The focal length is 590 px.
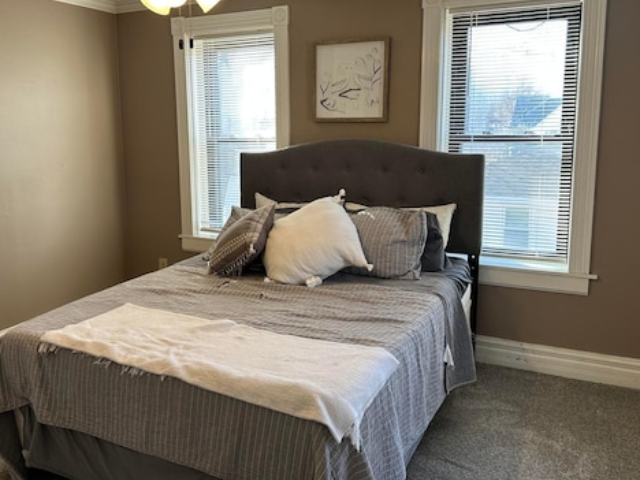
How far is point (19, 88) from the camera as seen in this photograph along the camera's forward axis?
3742 millimetres

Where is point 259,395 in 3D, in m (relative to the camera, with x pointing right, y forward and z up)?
(-0.19, 1.83, -0.48)

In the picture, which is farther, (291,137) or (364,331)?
(291,137)

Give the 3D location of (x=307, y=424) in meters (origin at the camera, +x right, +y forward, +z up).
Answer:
(-0.04, 1.76, -0.54)

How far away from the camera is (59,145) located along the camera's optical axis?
4.07 meters

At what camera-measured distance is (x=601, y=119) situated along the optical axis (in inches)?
130

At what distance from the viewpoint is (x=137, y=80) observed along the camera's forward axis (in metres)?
4.49

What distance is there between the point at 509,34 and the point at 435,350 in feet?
6.39

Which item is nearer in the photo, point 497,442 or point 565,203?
point 497,442

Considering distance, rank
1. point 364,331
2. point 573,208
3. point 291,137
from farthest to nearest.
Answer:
point 291,137
point 573,208
point 364,331

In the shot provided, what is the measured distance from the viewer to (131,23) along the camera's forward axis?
4408mm

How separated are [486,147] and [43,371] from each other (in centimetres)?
270

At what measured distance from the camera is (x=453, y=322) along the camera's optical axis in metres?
2.93

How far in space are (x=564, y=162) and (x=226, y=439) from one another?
254 centimetres

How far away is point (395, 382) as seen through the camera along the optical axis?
215 cm

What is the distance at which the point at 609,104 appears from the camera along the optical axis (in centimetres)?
328

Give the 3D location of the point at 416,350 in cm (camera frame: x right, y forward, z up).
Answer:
(37, 238, -43)

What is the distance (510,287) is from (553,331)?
1.11ft

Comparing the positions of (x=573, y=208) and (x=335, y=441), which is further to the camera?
(x=573, y=208)

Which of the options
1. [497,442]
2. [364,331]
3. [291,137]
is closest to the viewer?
[364,331]

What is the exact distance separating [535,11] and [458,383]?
2.09m

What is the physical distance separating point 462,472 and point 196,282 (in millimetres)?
1519

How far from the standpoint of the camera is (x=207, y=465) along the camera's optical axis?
192 centimetres
